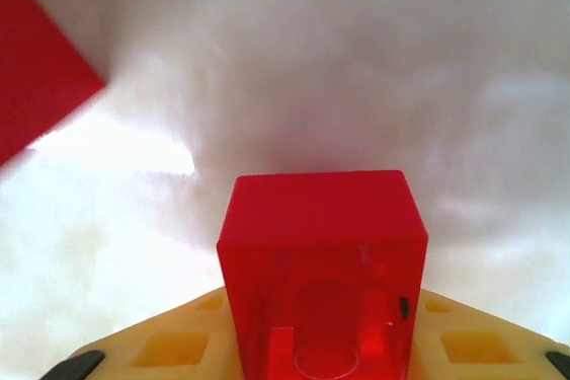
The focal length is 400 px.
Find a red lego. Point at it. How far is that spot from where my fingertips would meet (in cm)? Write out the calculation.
Where the fingertips would meet: at (326, 308), depth ≈ 9.3 cm
Red lego: at (322, 249), depth ≈ 6.0 cm
Forward = object depth - fingertip depth = 6.0 - 9.3 = -3.3 cm
Right of the fingertips ≈ -0.1 cm
Down from the fingertips ≈ -2.2 cm
Straight-line distance = sqrt(forward^2 + right^2 + down^2) = sqrt((-3.3)^2 + (-0.1)^2 + (-2.2)^2) = 4.0 cm
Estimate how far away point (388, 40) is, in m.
0.08
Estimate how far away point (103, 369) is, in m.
0.06
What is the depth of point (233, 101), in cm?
8.3
